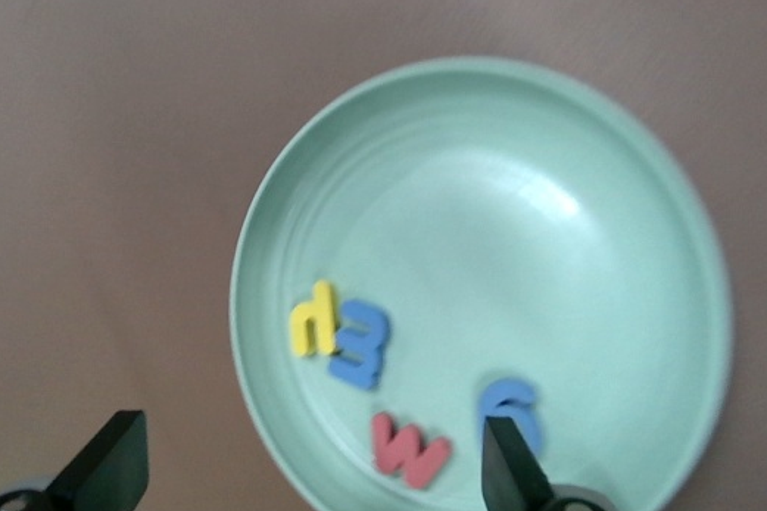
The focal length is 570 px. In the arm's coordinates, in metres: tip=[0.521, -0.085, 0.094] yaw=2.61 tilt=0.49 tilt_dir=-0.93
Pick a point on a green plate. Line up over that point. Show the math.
Green plate: at (539, 251)
Where the gripper would land: (424, 387)
Offset right in the image ≈ 0.051 m
Offset up in the image ≈ 0.057 m
Image right, in the arm's axes = (cos(yaw), sin(yaw)) = (cos(2.61), sin(2.61)) = (-0.862, 0.507)
Image up, in the arm's axes = (-sin(yaw), cos(yaw)) = (-0.507, -0.862)
Move = offset right · image right + offset up · image up = 0.051 · (-0.862, 0.507) + 0.057 · (-0.507, -0.862) = (-0.073, -0.023) m
New position = tip + move = (0.521, -0.085) + (-0.073, -0.023) = (0.448, -0.108) m
Length of the move = √((-0.073)² + (-0.023)²) = 0.077 m
Lined up to begin with (within 0.02 m)? 0.077 ≥ 0.02, so no
